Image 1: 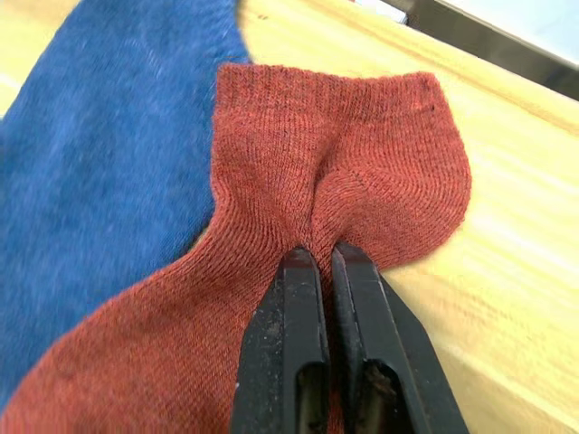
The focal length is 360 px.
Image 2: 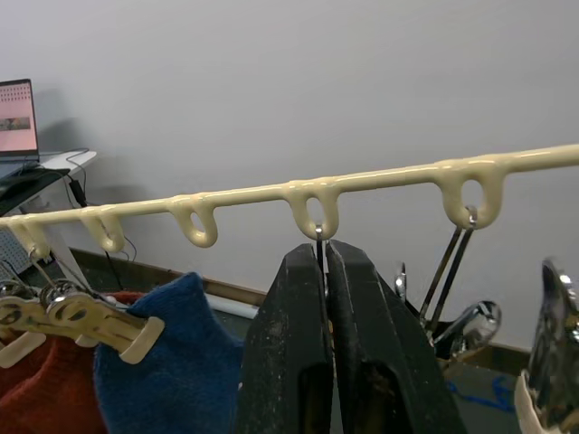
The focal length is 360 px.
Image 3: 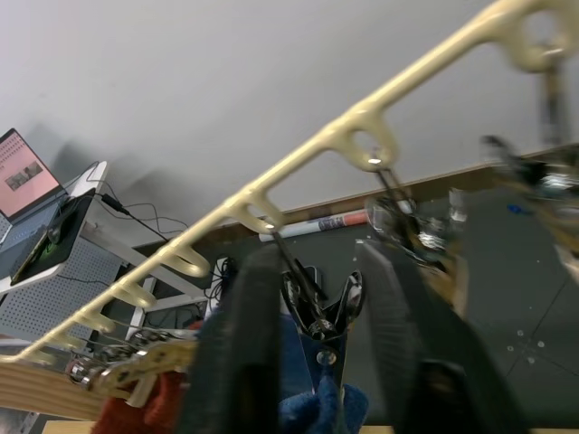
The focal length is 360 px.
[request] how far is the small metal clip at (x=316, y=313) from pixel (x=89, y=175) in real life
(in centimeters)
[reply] 114.7 centimetres
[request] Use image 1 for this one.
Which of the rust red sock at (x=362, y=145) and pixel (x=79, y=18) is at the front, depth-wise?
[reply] the rust red sock at (x=362, y=145)
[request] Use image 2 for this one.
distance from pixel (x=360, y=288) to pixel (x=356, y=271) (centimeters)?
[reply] 0.6 centimetres
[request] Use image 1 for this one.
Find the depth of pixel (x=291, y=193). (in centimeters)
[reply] 10.3 centimetres
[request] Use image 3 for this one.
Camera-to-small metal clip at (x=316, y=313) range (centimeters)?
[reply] 10.7 centimetres
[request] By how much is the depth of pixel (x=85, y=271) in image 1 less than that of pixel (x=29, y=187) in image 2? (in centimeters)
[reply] 77.6 centimetres
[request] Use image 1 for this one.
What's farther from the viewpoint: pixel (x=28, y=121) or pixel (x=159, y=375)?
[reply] pixel (x=28, y=121)
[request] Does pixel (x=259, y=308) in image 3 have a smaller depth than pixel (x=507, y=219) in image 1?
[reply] yes
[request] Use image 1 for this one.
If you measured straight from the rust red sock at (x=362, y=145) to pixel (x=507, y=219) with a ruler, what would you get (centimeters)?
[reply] 5.3 centimetres
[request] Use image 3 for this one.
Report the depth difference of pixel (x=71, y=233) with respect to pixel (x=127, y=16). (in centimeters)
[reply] 13.5 centimetres
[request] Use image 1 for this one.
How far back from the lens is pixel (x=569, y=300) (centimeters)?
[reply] 10.4 centimetres
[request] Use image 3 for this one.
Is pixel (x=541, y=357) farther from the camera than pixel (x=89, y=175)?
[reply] no
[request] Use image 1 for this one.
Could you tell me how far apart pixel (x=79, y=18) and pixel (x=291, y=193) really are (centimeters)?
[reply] 12.0 centimetres
